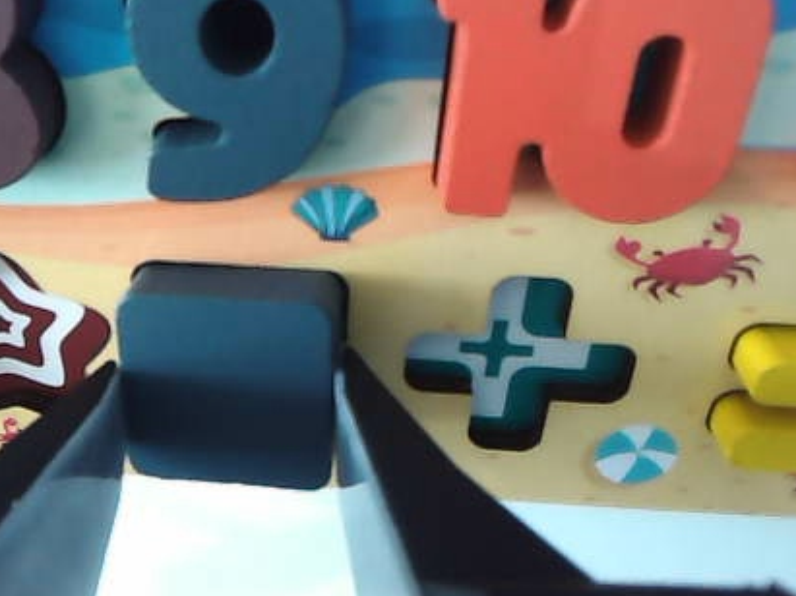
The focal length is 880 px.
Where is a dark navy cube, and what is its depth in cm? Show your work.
Pixel: (231, 376)
Edges: (218, 483), (236, 265)
Apparent span = √((236 - 218)² + (483 - 265)²) = 219 px
Physical span ≈ 3.1 cm
Distance = focal length × physical span / apparent span = 880 × 3.1 / 219 = 12.5 cm
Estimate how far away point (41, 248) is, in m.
0.14
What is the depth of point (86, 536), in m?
0.10
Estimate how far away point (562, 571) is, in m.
0.07
